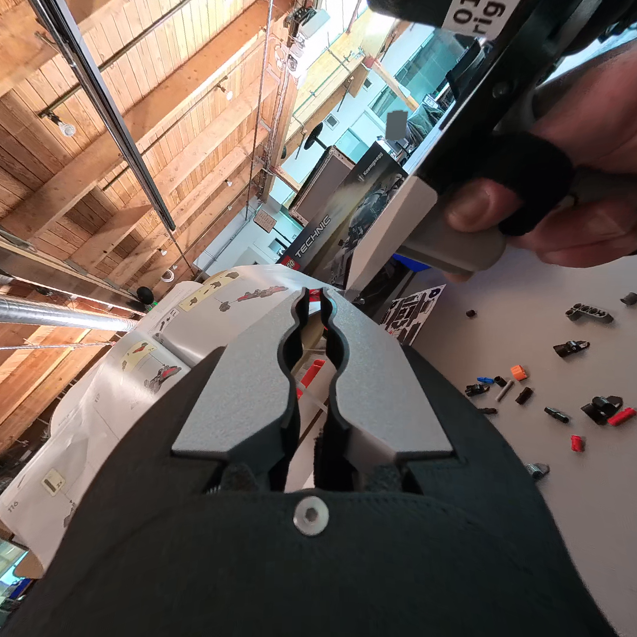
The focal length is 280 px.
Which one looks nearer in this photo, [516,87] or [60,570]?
[60,570]

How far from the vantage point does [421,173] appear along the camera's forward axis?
0.12 meters

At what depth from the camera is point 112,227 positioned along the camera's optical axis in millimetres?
4089

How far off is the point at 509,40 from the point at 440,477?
0.526 feet

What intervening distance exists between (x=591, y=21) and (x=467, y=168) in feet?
0.32

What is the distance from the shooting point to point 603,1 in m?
0.12

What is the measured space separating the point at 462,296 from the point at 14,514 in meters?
0.61

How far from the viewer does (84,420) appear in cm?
33.2

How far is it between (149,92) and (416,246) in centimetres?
445.8

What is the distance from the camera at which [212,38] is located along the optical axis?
3442mm

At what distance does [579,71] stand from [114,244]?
512.1 centimetres

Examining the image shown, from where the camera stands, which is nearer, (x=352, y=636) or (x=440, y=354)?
(x=352, y=636)

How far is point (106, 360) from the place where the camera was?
35.4 cm

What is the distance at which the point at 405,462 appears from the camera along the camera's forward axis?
0.06m

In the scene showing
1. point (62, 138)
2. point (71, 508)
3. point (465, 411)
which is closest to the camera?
point (465, 411)

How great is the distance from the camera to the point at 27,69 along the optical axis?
1861 millimetres

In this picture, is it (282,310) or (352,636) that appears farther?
(282,310)

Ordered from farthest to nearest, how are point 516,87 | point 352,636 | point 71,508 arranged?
point 71,508, point 516,87, point 352,636

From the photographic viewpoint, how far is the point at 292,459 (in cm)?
52.6

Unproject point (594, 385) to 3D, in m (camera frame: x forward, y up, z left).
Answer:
(0.214, -0.049, -0.206)

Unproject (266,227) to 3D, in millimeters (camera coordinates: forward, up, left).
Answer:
(4598, 1493, 858)

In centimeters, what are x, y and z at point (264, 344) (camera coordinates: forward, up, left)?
(9.5, -0.9, 1.8)

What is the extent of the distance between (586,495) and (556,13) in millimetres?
244
